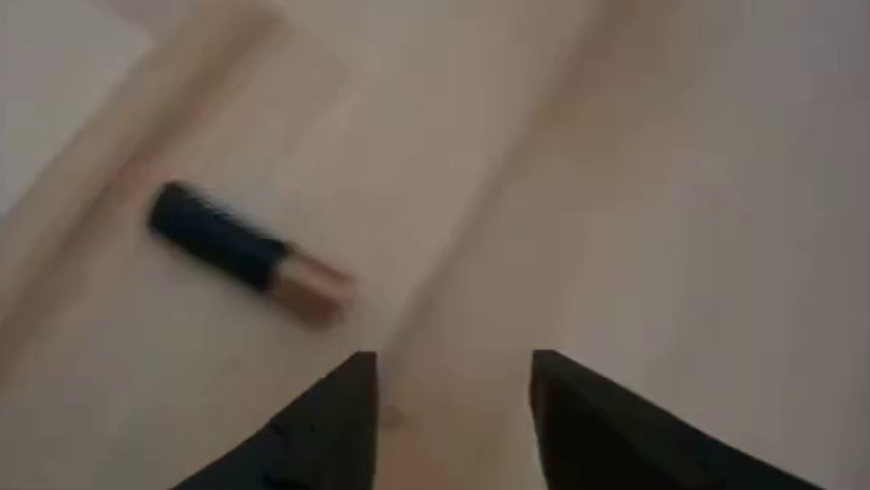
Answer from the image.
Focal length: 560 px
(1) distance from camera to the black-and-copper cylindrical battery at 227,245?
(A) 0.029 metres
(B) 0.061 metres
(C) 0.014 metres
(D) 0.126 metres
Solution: D
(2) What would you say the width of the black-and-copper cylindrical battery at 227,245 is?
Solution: 0.012 metres
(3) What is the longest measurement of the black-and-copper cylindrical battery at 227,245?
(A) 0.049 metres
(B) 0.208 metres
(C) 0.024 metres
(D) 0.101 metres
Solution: A
